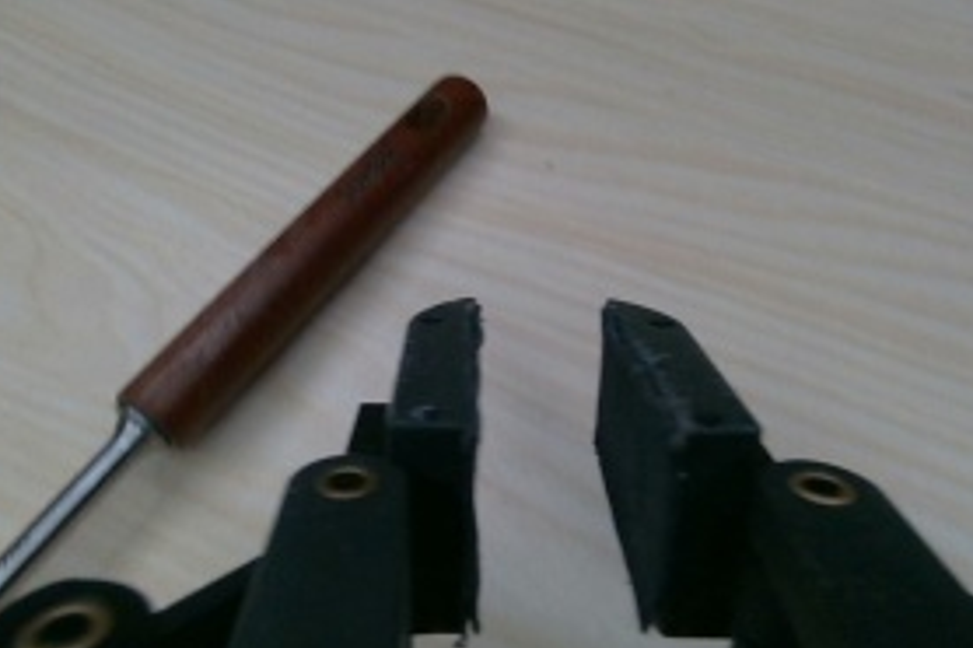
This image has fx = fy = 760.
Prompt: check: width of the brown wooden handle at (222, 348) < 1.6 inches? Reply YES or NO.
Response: YES

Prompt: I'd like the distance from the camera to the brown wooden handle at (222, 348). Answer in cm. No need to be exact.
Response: 16 centimeters, roughly.

